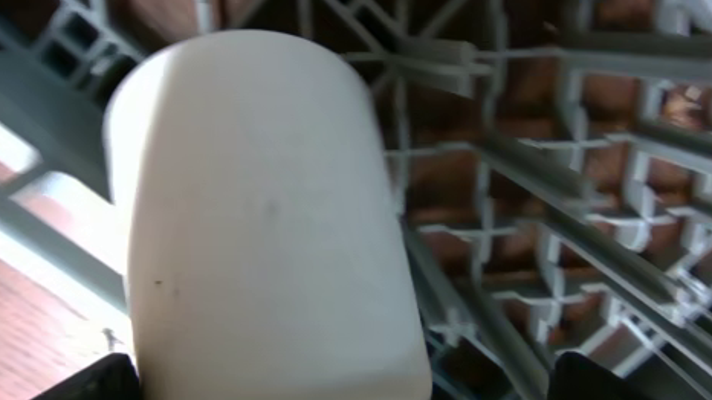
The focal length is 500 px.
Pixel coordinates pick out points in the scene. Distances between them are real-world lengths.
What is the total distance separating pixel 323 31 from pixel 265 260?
0.124 m

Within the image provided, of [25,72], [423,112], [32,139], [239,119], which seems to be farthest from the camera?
[423,112]

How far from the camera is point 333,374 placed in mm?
91

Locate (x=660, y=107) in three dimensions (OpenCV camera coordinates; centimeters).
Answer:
(13.5, -4.1, 22.4)

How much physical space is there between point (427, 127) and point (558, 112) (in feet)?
0.191

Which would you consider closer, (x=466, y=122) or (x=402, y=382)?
(x=402, y=382)

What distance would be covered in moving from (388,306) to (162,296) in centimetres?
4.6

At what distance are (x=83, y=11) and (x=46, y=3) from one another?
18mm

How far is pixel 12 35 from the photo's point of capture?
17.6 centimetres

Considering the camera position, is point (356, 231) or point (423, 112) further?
point (423, 112)

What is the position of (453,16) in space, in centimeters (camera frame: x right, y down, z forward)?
(3.8, -7.3, 19.9)

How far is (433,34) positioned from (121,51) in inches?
4.70

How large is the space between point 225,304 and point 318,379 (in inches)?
0.88

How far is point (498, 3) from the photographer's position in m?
0.196

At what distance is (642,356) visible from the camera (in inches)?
10.40

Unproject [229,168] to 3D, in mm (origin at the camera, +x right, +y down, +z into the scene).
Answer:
(-27, -7, 105)

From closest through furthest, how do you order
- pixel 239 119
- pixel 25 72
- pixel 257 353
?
pixel 257 353
pixel 239 119
pixel 25 72

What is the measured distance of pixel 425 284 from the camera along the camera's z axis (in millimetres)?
163

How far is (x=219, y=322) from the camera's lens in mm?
92

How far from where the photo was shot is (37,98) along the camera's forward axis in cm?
16.1

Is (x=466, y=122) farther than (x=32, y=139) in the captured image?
Yes

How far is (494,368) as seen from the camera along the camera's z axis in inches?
10.27

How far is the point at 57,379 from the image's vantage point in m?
0.242
